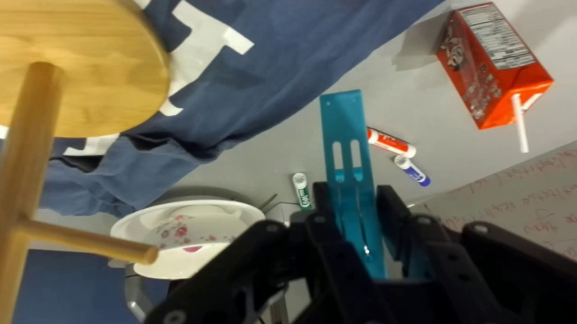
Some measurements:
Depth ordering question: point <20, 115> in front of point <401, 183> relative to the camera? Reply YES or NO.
YES.
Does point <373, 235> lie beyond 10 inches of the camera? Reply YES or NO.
NO.
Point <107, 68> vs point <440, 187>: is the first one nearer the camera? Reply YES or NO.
YES.
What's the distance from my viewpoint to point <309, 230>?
5 inches.
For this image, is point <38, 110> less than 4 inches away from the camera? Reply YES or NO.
NO.
